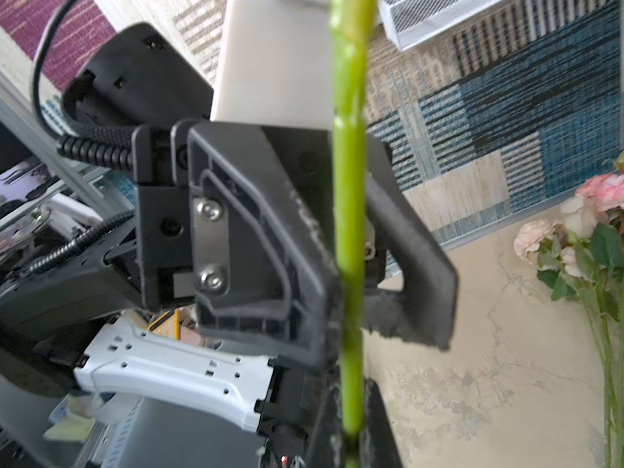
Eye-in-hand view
- What's the z-distance of the spot at pixel 602,336 from the camera? (Unit: inches)
- 14.4in
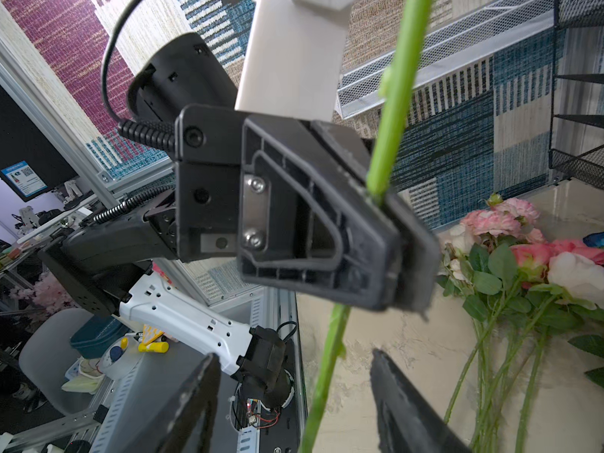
- What's the z-distance of the spot at pixel 468,420 from the camera? (Unit: inches)
- 14.3in
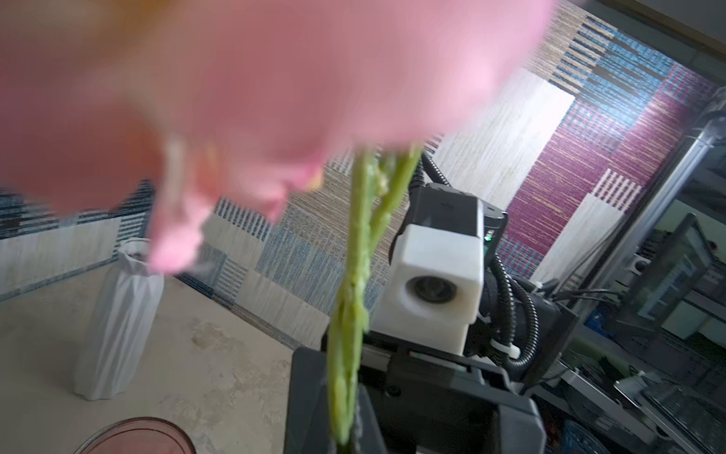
- What's the z-distance of the spot at pixel 665,412 from the camera? (Unit: inches)
- 20.8in
